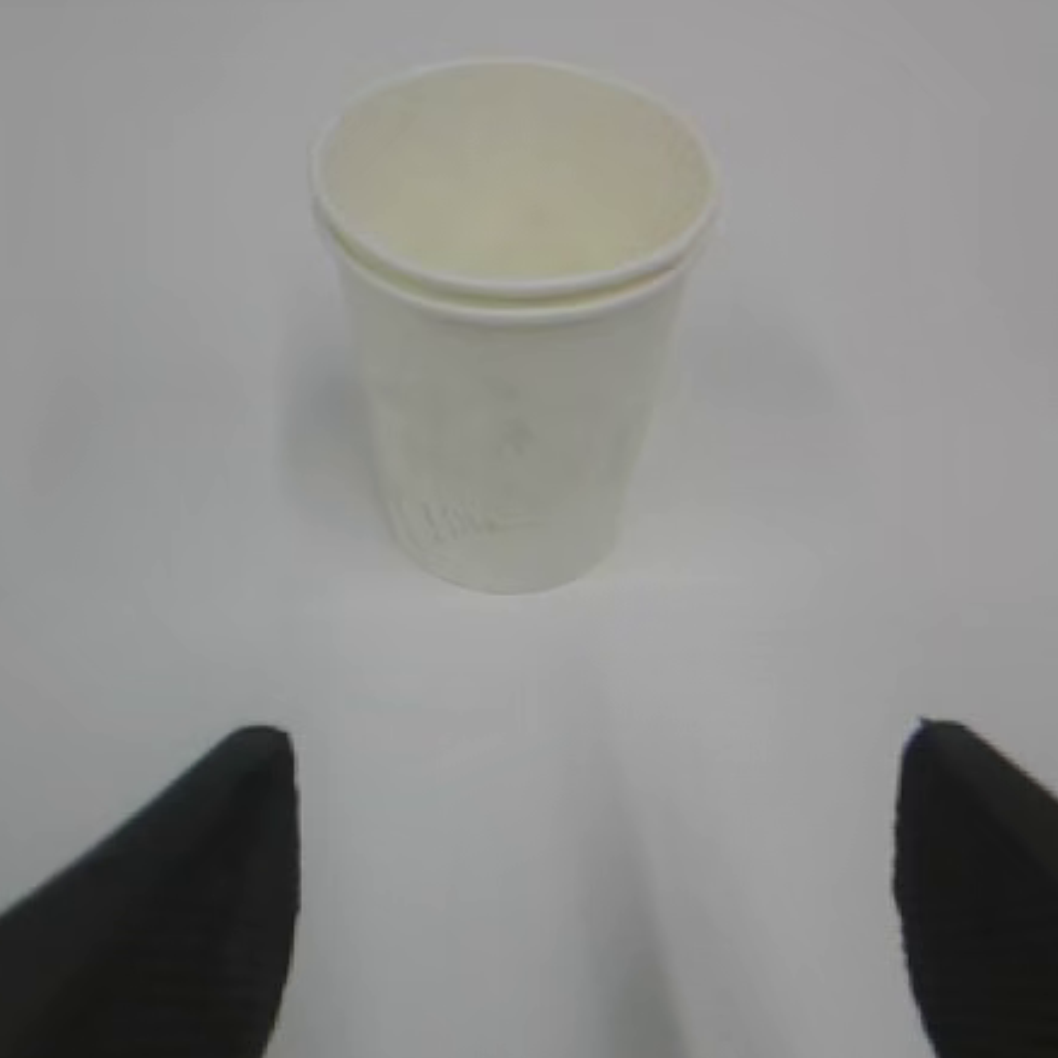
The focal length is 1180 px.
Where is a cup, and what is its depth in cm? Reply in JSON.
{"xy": [514, 208], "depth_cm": 25.1}
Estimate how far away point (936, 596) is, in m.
0.262
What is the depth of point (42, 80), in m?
0.392
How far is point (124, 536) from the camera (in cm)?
26.0
